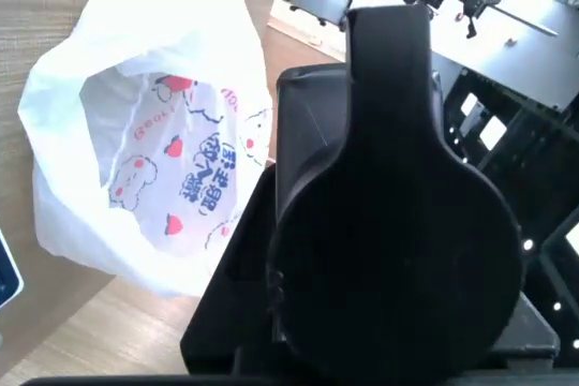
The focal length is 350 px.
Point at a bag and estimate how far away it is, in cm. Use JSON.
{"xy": [146, 103], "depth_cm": 44.2}
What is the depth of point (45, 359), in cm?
46.9
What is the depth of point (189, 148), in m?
0.47
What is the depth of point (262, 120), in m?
0.40
